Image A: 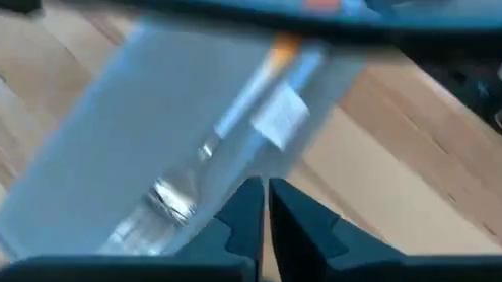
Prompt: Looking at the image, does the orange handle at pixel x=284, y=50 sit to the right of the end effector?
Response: Yes.

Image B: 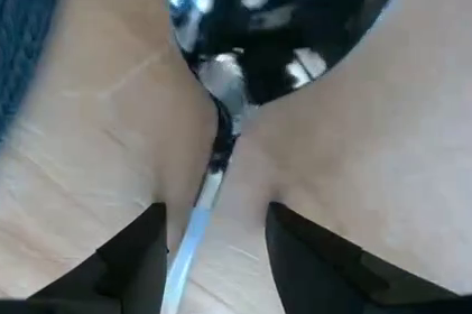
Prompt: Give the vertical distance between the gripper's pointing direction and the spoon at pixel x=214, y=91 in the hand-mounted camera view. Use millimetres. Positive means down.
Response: -41

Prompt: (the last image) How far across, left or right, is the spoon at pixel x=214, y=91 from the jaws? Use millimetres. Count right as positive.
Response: -4

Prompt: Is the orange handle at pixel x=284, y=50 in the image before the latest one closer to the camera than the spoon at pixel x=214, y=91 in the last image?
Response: No.

